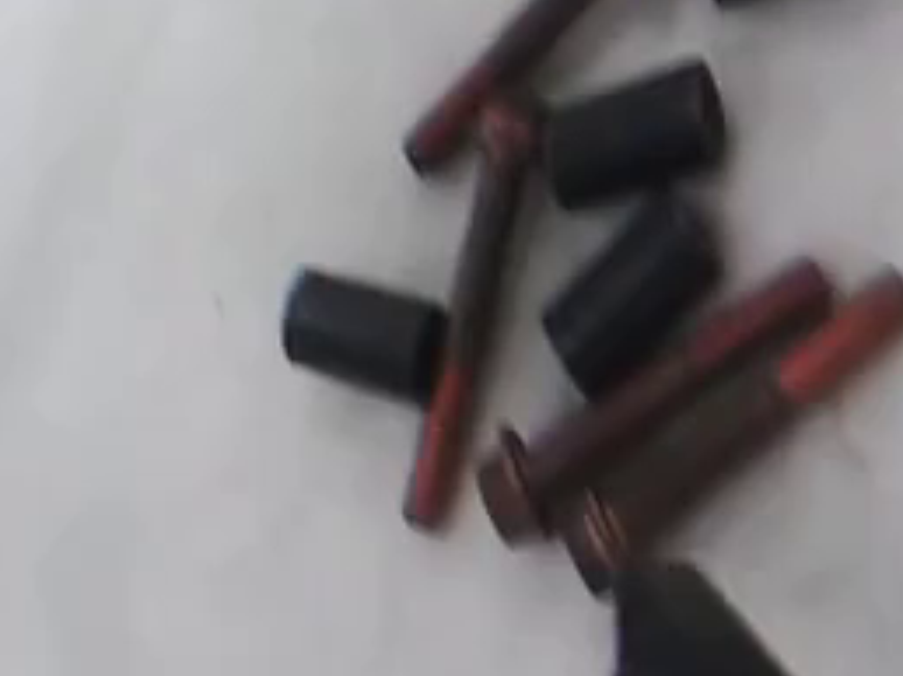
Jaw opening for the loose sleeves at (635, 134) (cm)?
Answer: 2.0 cm.
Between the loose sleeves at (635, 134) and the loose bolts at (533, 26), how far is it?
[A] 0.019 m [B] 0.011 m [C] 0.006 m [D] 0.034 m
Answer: D
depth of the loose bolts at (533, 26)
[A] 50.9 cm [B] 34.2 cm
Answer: B
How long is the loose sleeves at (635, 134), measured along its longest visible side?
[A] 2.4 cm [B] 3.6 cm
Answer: B
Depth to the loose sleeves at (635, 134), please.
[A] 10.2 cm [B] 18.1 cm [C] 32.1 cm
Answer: C
